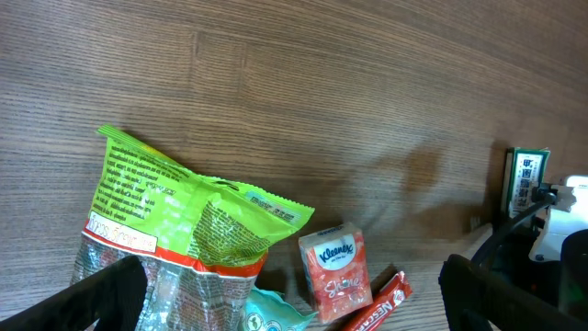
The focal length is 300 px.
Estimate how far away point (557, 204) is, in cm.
24.4
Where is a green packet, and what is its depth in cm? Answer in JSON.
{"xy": [185, 217], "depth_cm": 18.3}
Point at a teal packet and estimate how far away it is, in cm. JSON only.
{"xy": [270, 315], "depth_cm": 23.2}
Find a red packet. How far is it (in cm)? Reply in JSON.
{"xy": [332, 247], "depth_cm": 24.3}
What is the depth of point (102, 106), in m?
0.198
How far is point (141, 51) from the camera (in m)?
0.202
